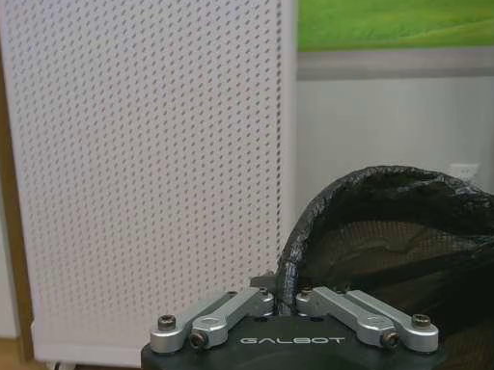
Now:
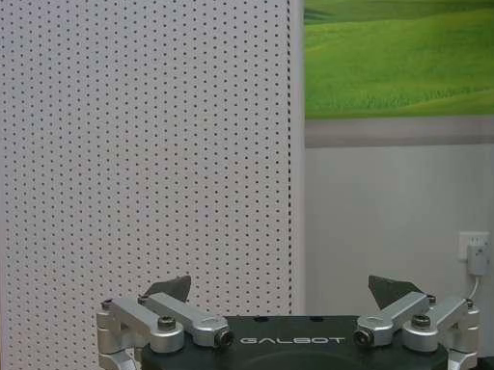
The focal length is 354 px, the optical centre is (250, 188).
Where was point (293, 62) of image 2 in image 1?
out of view
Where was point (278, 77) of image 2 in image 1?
[270, 4]
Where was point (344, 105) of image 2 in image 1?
[343, 37]
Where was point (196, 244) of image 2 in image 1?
[194, 166]
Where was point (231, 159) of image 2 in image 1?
[225, 86]
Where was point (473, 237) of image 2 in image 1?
[463, 169]
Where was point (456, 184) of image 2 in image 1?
[451, 117]
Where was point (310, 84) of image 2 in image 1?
[309, 15]
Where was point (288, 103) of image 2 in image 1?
[280, 30]
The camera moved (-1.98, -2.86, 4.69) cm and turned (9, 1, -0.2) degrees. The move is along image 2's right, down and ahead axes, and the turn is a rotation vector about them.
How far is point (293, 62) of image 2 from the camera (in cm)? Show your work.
Same point in image 1: out of view, so can't triangulate
Estimated depth ≈ 50.7 cm
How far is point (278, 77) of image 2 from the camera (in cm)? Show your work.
Same point in image 1: (270, 4)
Lens distortion: small
Without the rotation = (270, 4) rotated by (-9, -1, 0.2) degrees = (263, 70)
Parallax in x = 263 − 278 = -15 px
Pixels from centre = 263 − 250 = 13 px
Depth = (focal length × move right − pixels from centre × move ahead) ÷ parallax = (354 × (-1.98) − 13 × 4.69) ÷ (-15) = (-700.92 − 60.97) ÷ (-15) = -761.89 ÷ (-15) = 50.8 cm
